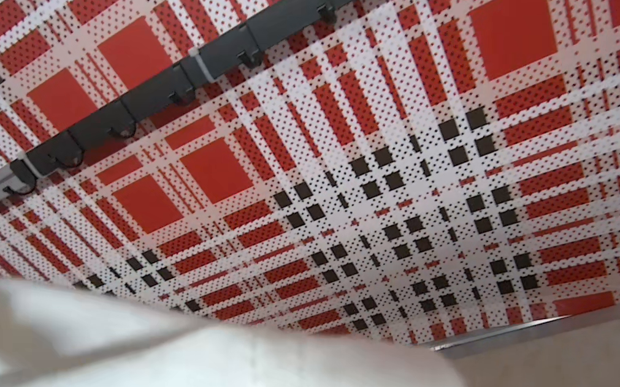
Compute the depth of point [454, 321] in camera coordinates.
0.591m or so.
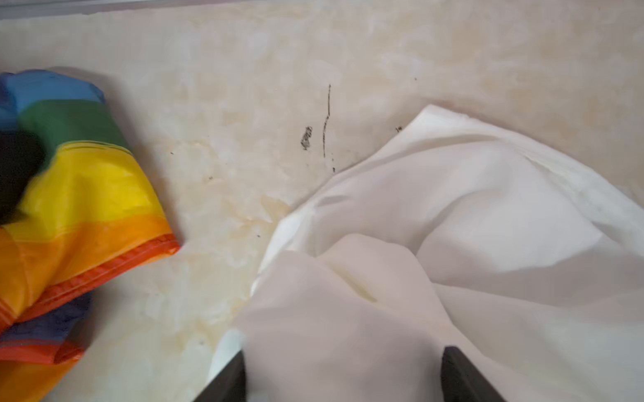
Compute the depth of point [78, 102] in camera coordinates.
0.248m or so.
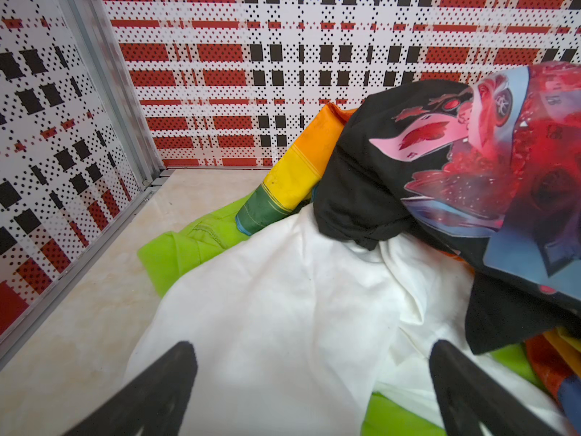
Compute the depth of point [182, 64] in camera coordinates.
0.405m or so.
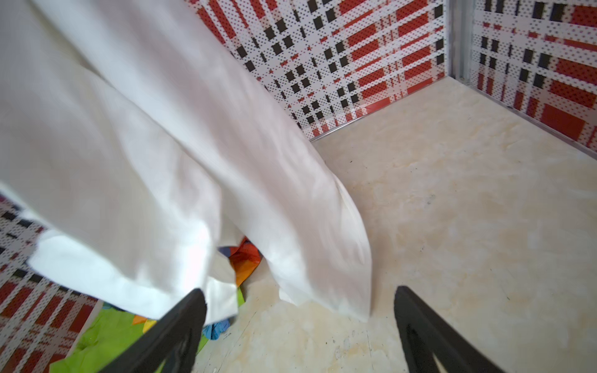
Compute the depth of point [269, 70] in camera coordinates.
0.542m or so.
